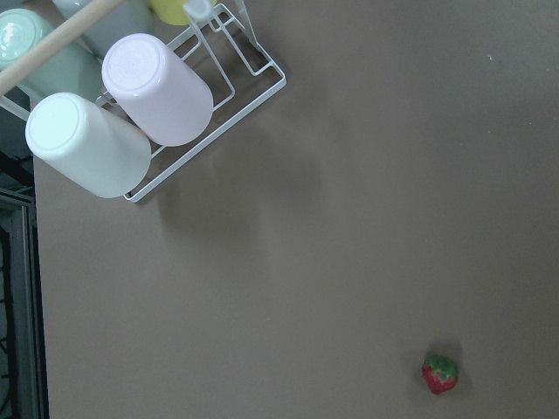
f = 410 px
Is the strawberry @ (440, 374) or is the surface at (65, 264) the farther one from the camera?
the surface at (65, 264)
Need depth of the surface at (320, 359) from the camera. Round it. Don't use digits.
forty-one centimetres
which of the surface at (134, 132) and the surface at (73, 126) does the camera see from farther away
the surface at (134, 132)
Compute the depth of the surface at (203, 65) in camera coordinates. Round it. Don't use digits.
forty-nine centimetres
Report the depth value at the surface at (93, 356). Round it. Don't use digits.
forty-four centimetres
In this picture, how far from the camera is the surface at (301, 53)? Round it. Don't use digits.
forty-seven centimetres
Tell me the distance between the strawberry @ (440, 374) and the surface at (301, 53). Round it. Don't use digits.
thirty-seven centimetres
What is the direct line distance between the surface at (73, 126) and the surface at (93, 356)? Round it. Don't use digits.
twenty-six centimetres
